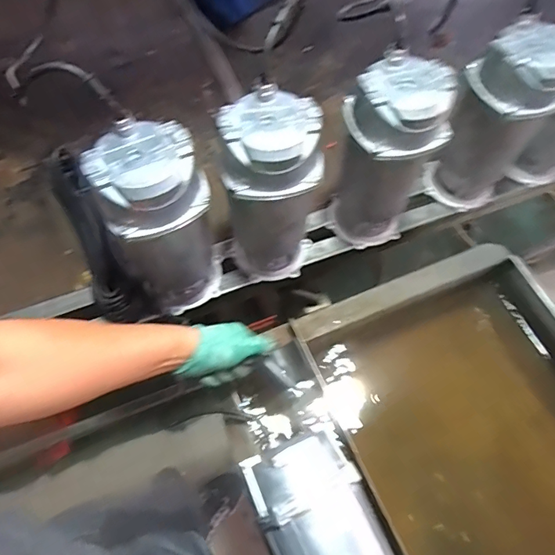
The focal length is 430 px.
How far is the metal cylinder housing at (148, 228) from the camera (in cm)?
61.8
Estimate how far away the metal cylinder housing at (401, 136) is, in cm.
68.3
